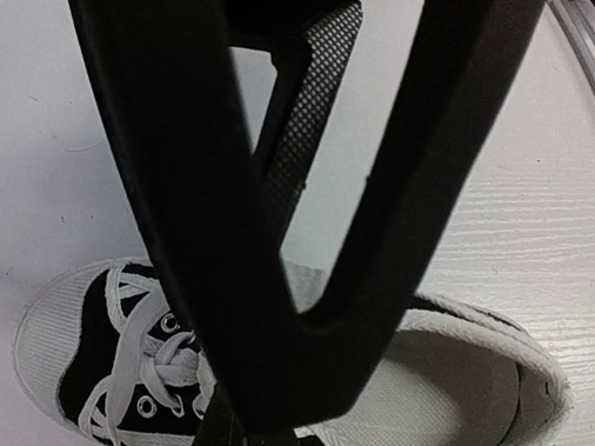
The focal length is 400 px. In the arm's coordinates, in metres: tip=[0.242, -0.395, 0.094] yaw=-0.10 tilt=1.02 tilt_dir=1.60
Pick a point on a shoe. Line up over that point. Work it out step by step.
Shoe: at (465, 397)
Where the gripper would land: (291, 402)
Error right in the picture ≈ 0.071 m
Error up in the picture ≈ -0.008 m
Picture right, in the arm's axes = (cos(yaw), sin(yaw)) = (cos(-0.10), sin(-0.10)) = (0.995, -0.100)
Picture up, in the arm's axes = (-sin(yaw), cos(yaw)) = (0.100, 0.995)
Move = error right × picture right + error up × picture up = 0.071 × (0.995, -0.100) + (-0.008) × (0.100, 0.995) = (0.070, -0.015) m
Target = tip + move = (0.242, -0.395) + (0.070, -0.015) = (0.312, -0.410) m
Distance to move = √(0.070² + (-0.015)²) = 0.072 m
Lined up to begin with (within 0.02 m)? 0.072 ≥ 0.02, so no
